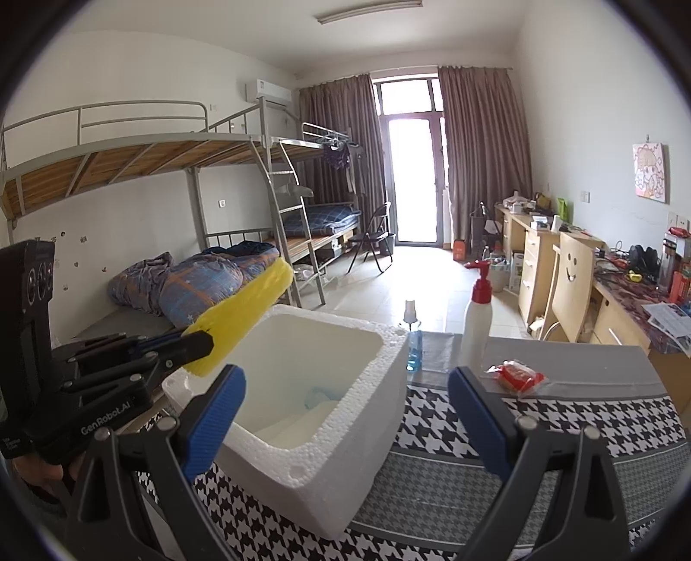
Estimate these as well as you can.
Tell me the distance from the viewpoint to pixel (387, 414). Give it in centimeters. 22.2 cm
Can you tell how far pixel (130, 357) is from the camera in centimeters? 13.8 cm
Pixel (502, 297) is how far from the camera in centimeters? 216.2 cm
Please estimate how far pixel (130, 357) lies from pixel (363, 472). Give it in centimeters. 21.0 cm
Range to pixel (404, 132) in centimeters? 324.2 cm
